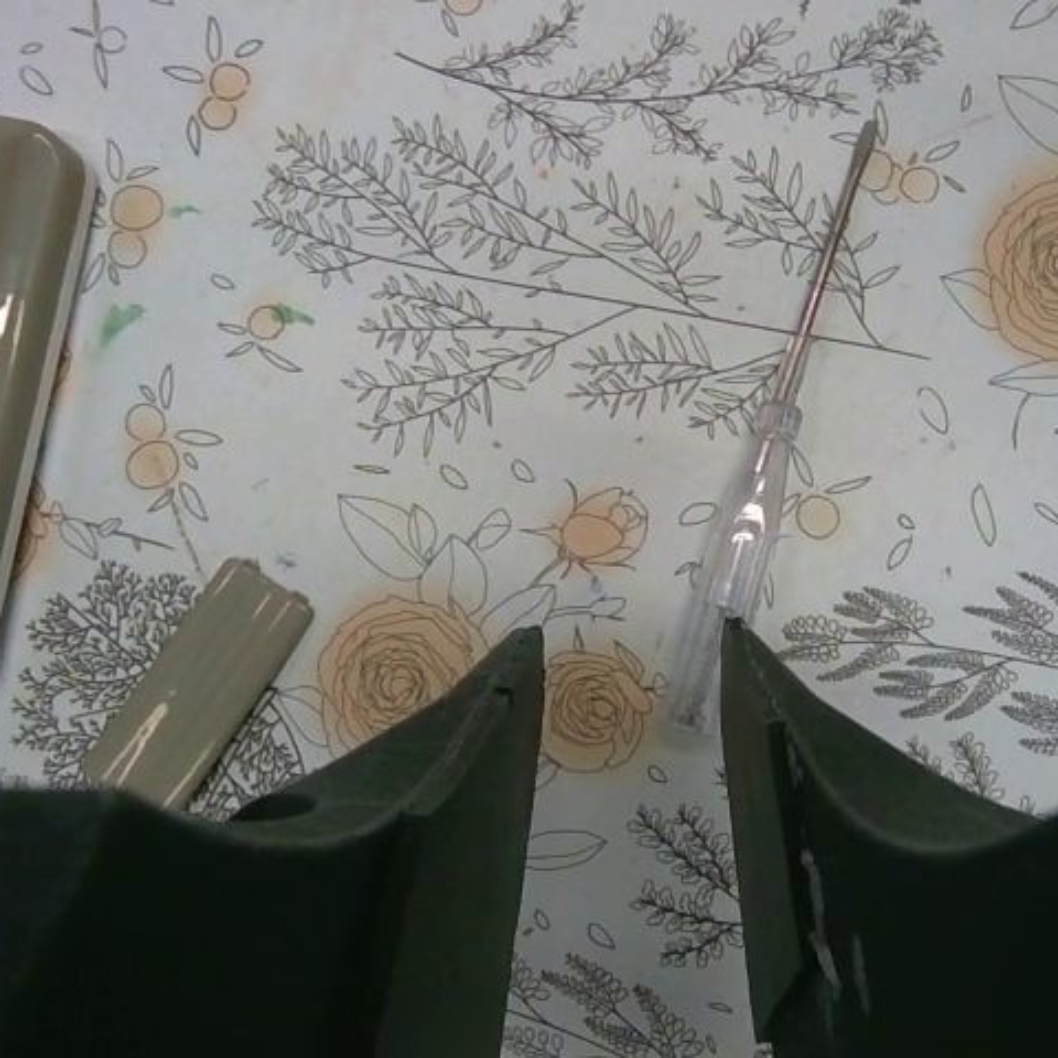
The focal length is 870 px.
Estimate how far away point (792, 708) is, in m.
0.105
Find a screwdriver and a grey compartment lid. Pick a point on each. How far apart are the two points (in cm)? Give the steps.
Screwdriver: at (750, 519), depth: about 18.6 cm
Grey compartment lid: at (14, 188), depth: about 18.3 cm
Gap in the image plane: about 17.3 cm
Depth gap = 18.6 - 18.3 = 0.3 cm
Distance = sqrt(gap in the image plane^2 + depth gap^2) = sqrt(17.3^2 + 0.3^2) = 17.3 cm
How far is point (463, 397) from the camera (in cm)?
19.2
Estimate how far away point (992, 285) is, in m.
0.185
